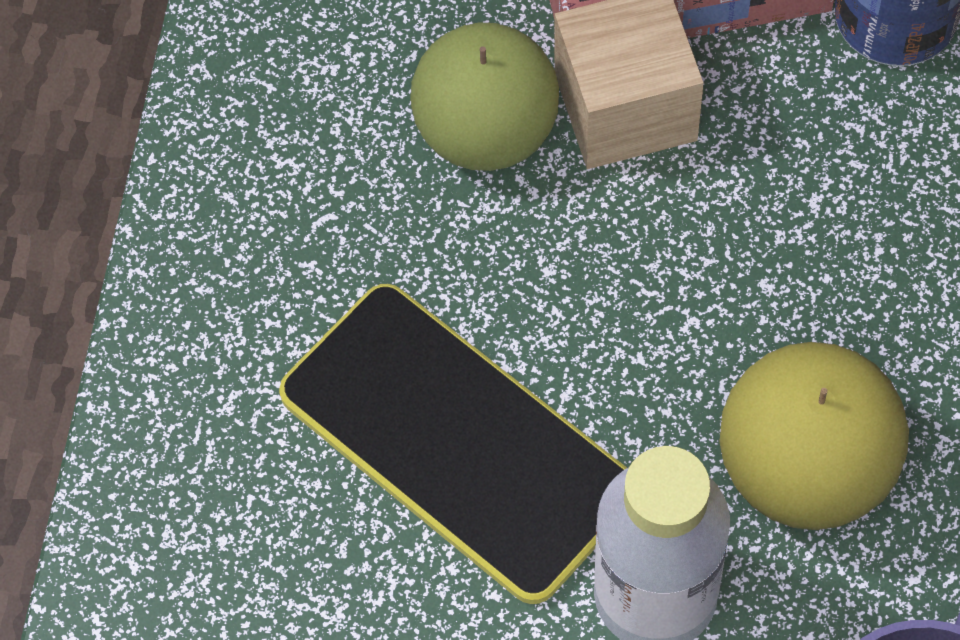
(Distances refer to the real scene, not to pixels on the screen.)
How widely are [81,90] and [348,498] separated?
1.007 metres

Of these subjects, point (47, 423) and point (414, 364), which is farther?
point (47, 423)

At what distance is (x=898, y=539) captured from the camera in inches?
42.10

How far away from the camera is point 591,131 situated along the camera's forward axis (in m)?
1.113

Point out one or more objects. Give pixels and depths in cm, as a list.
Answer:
- phone [455,441]: 108.2 cm
- block [627,78]: 110.4 cm

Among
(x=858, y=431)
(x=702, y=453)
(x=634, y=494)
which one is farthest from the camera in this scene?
(x=702, y=453)

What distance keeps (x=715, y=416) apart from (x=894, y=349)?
7.9cm

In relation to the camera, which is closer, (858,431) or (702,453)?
(858,431)

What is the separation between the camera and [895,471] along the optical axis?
103.6cm

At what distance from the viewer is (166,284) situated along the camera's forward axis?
3.688ft

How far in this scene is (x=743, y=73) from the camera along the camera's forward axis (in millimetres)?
1160

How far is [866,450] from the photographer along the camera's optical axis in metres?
1.021

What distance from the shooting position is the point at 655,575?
0.979 meters

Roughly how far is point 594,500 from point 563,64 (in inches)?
7.39

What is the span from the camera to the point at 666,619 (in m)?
1.018

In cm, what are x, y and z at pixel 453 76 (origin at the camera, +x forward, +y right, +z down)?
(110.0, -1.1, -9.9)

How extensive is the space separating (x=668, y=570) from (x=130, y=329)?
0.267m

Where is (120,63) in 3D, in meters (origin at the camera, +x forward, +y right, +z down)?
(2.037, -0.270, -0.192)
